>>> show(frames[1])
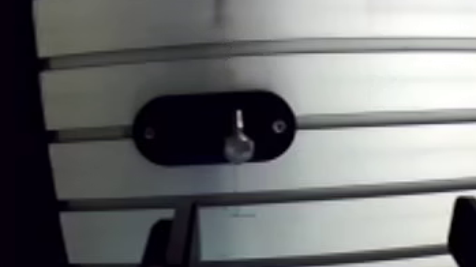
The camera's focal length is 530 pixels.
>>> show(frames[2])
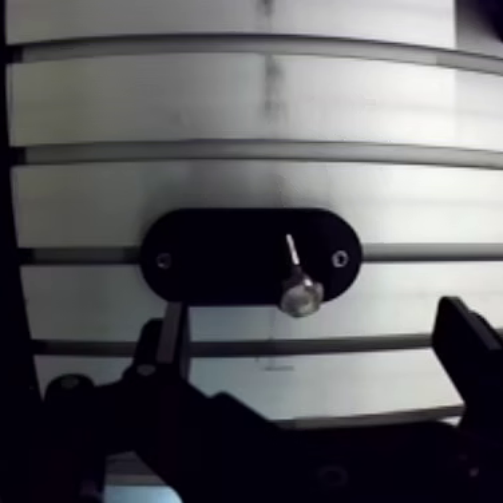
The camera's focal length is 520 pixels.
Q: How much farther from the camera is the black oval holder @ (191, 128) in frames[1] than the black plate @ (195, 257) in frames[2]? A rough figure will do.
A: 0.10 m
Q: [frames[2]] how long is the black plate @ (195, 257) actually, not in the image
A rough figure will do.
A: 0.10 m
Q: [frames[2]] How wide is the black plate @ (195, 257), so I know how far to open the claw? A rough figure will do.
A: 0.04 m
